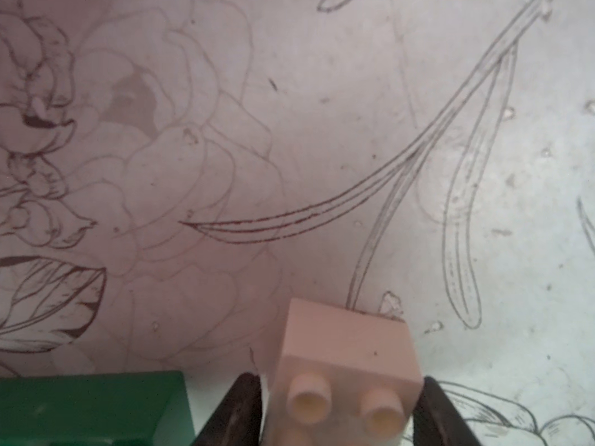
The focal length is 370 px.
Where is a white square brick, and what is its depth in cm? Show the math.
Location: (344, 377)
Endpoints: (269, 382), (410, 414)
Apparent span = sqrt((410 - 269)^2 + (414 - 382)^2) = 145 px
Real span: about 3.1 cm
Distance = focal length * real span / apparent span = 370 * 3.1 / 145 = 7.9 cm
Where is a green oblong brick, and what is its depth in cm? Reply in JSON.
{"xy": [43, 430], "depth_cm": 8.9}
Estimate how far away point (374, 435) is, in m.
0.081
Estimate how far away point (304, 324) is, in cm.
9.0
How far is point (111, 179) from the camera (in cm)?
8.8
